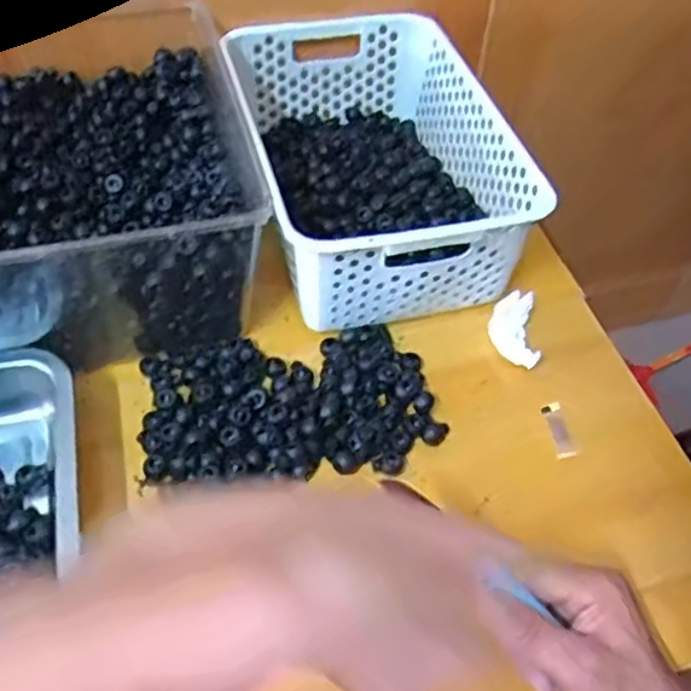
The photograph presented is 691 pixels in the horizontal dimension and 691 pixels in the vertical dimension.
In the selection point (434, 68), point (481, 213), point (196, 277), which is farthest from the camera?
point (434, 68)

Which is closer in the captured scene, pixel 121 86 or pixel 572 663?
pixel 572 663

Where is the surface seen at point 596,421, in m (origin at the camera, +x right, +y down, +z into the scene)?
(0.185, 0.056, 0.558)

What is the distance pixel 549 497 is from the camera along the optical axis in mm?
535

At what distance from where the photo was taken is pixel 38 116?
2.106 ft

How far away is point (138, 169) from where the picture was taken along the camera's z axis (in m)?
0.669

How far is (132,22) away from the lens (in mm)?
681

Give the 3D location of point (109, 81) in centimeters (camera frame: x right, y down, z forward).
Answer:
(-21.1, -23.6, 67.8)

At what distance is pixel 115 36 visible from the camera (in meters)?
0.681

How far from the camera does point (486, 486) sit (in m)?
0.538

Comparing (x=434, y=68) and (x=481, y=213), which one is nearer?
(x=481, y=213)

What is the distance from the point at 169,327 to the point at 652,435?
0.369 m

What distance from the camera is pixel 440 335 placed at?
0.618 m

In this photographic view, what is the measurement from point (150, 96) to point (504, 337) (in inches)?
14.76

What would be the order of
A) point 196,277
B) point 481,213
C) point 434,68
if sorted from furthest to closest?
point 434,68, point 481,213, point 196,277

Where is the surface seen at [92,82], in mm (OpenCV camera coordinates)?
(-224, -232, 670)

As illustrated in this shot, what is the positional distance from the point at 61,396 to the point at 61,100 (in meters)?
0.297

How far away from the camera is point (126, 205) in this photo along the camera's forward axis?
62.1cm

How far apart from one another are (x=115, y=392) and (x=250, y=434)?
0.120 metres

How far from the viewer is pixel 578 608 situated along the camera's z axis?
403 millimetres

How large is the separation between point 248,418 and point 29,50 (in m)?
0.399

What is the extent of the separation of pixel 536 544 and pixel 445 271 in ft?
0.688

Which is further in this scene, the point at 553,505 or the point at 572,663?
the point at 553,505
